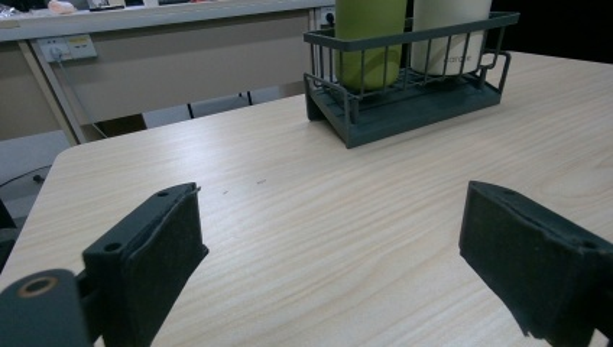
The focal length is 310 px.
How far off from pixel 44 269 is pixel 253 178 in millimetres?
161

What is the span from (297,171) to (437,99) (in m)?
0.204

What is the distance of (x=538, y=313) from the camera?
70 millimetres

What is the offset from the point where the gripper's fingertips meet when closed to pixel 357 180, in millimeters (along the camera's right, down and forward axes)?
(35, -2, 160)

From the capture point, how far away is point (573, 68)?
1.706 ft

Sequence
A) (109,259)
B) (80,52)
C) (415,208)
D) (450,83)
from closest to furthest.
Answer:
1. (109,259)
2. (415,208)
3. (450,83)
4. (80,52)

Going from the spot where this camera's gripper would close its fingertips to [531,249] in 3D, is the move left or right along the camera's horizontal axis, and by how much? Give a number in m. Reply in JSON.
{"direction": "right", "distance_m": 0.041}

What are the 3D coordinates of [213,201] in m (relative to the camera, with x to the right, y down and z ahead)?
(-0.077, 0.023, 0.260)

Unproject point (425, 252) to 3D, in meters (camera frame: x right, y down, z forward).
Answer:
(0.075, 0.050, 0.197)

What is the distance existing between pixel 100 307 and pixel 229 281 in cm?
13.2

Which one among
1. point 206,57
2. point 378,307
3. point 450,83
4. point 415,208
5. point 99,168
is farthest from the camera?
point 206,57

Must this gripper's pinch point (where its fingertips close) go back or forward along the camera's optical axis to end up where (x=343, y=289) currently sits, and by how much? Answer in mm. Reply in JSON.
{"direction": "forward", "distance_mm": 64}

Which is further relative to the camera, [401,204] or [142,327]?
[401,204]

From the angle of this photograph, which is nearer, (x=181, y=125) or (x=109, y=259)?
(x=109, y=259)

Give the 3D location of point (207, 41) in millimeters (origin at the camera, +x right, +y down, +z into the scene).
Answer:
(-455, -609, 1435)

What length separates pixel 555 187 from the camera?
245 mm

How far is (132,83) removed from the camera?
1.393 m

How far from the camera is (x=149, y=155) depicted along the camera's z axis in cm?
34.3

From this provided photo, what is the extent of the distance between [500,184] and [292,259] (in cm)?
18.1

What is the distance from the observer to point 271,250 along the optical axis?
208 millimetres

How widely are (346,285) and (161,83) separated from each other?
1524 millimetres

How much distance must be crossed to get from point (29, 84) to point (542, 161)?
5.355 ft

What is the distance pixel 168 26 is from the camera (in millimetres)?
1340

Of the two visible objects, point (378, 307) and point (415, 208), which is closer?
point (378, 307)

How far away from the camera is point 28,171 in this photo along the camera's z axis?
1789mm

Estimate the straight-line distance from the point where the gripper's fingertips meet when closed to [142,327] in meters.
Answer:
0.070

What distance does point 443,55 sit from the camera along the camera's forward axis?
13.68 inches
